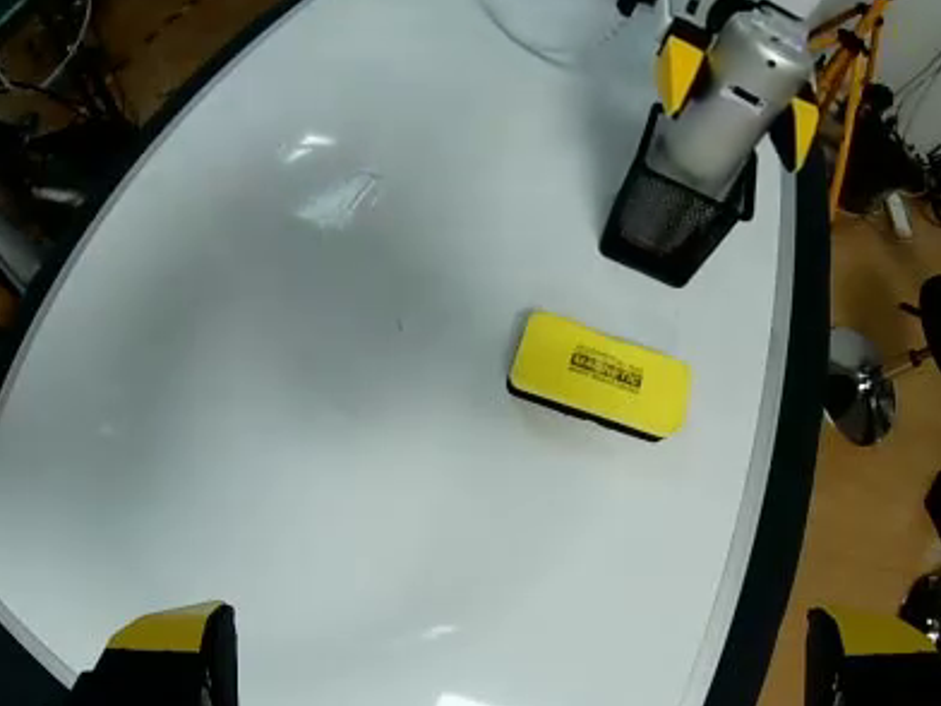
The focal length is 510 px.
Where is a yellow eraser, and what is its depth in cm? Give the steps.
Position in the image: (574, 371)
Edge pixels: (519, 350), (685, 408)
Span in pixels = sqrt((685 - 519)^2 + (408 - 350)^2) = 176 px
Real span ≈ 10.8 cm
Depth = focal length * real span / span in pixels = 510 * 10.8 / 176 = 31.3 cm
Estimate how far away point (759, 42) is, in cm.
17.5
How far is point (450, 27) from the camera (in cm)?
42.6
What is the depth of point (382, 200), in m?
0.35
